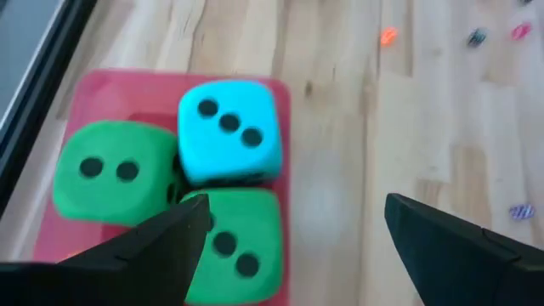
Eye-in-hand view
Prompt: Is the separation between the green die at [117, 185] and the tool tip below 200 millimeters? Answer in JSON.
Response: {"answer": true}

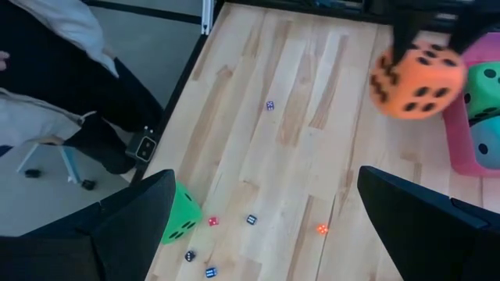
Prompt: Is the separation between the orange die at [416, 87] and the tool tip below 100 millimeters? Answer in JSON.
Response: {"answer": false}

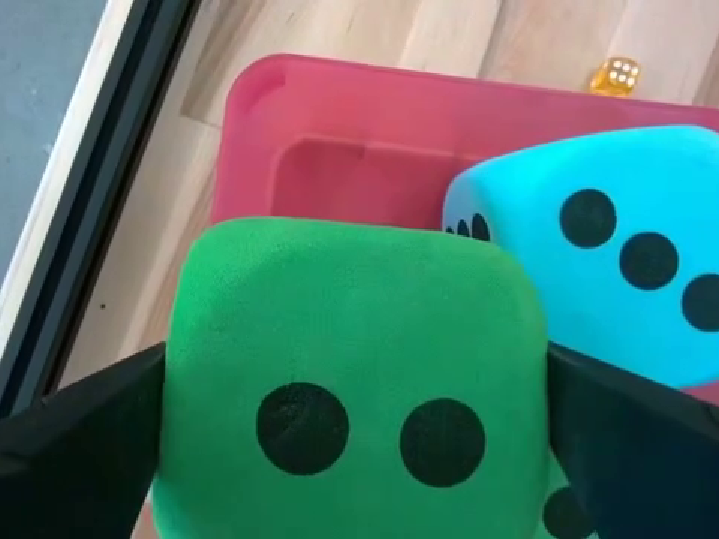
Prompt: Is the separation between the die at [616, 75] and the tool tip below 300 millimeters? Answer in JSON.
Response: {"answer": true}

